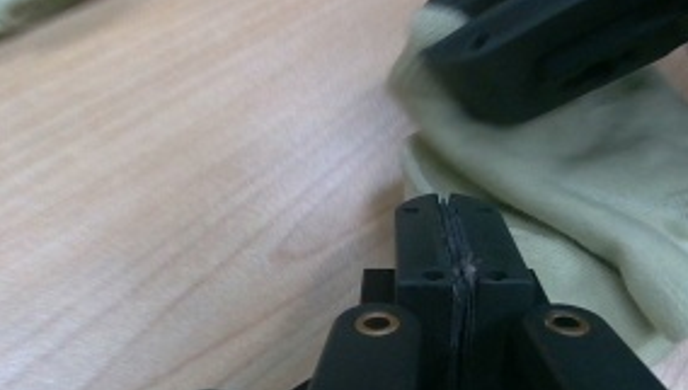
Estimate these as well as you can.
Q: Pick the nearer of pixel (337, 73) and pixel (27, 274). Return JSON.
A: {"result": "pixel (27, 274)"}
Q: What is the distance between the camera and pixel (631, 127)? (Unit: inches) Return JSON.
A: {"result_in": 4.3}
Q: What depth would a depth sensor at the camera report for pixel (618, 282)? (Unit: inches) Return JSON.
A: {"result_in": 3.8}
